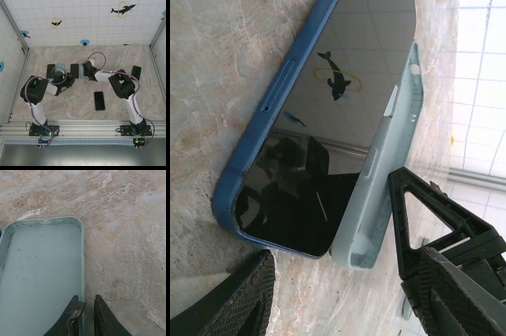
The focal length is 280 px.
**Which way is the phone @ (330, 140) from the hand, and how far along each of the hand's axes? Answer in millimetres. Number only. Use signs: + is right and down and forward.**
-7, -33, 32

